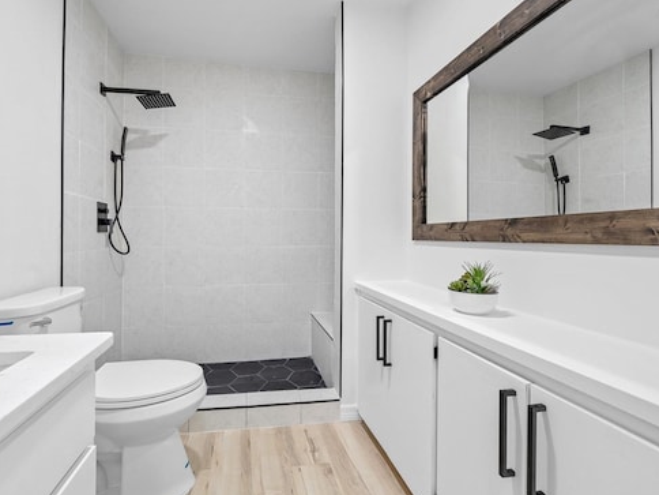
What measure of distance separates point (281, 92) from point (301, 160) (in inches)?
21.1

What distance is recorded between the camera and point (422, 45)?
6.94 ft

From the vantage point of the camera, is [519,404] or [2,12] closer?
[519,404]

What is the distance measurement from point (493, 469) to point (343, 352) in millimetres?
1210

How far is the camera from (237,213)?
2.99 meters

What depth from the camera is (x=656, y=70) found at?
990mm

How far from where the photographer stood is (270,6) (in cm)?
220

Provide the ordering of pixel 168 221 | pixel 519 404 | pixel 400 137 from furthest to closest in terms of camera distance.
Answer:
pixel 168 221
pixel 400 137
pixel 519 404

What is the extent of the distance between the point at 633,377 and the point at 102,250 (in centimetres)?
255

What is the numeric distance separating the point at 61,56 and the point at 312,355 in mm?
2396

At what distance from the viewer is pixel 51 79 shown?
172cm

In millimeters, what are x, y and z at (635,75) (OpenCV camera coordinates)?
(769, -434, 1040)

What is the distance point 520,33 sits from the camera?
143cm

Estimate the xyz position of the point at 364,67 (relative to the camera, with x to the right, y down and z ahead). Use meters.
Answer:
(0.19, -0.99, 2.20)

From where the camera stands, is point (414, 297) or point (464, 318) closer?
point (464, 318)

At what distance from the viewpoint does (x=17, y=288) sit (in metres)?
1.49

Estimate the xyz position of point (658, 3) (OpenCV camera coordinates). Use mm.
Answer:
(784, -583, 982)

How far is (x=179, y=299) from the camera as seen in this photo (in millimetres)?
2911

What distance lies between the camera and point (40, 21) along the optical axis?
5.32ft

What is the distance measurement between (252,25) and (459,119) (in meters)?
1.44

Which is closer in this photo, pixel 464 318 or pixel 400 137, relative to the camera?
pixel 464 318

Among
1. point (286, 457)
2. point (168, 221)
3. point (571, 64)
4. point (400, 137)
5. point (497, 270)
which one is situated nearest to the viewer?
point (571, 64)

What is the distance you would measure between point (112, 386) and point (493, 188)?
1.65 metres
